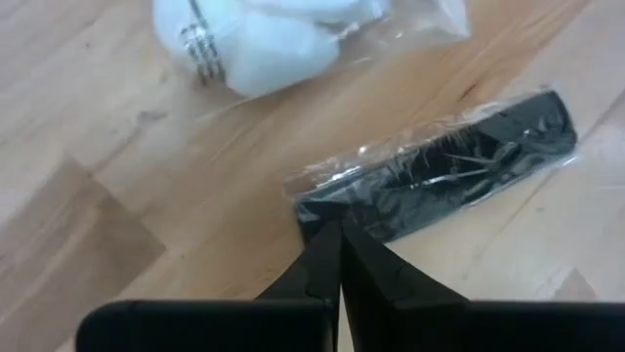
Need depth of pixel (x=40, y=220) from the camera.
a. 20 centimeters b. 9 centimeters c. 29 centimeters d. 13 centimeters
b. 9 centimeters
How far away does pixel (x=233, y=48) sit from the point where this was shot?
a. 9 centimeters b. 15 centimeters
a. 9 centimeters
What's the camera's distance to pixel (x=300, y=214)?
a. 6 centimeters b. 11 centimeters c. 8 centimeters
b. 11 centimeters
What distance is there between pixel (x=300, y=214) and pixel (x=362, y=319)?
a. 10 centimeters b. 21 centimeters c. 4 centimeters d. 44 centimeters
c. 4 centimeters
Pixel (x=359, y=160) is how far from the camera?
a. 36 centimeters b. 7 centimeters c. 21 centimeters d. 12 centimeters
d. 12 centimeters
the camera and pixel (x=210, y=51) more than 6 centimeters apart?
a. No b. Yes
b. Yes
